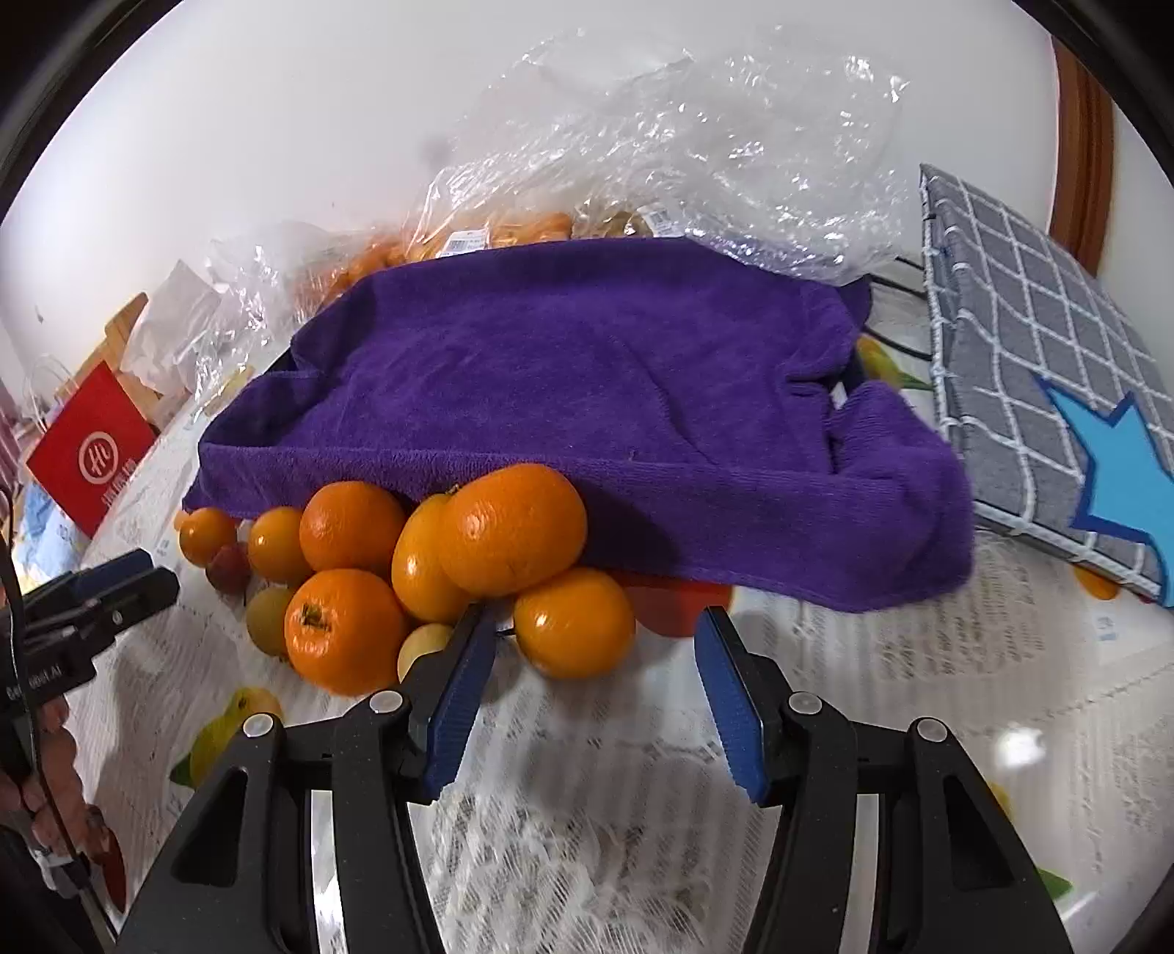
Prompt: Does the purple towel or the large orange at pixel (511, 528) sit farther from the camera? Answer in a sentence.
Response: The purple towel is more distant.

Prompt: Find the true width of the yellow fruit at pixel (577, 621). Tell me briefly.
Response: About 0.03 m.

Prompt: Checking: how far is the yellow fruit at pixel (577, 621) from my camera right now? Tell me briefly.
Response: Looks like 0.11 m.

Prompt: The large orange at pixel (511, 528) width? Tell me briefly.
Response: Maybe 0.04 m.

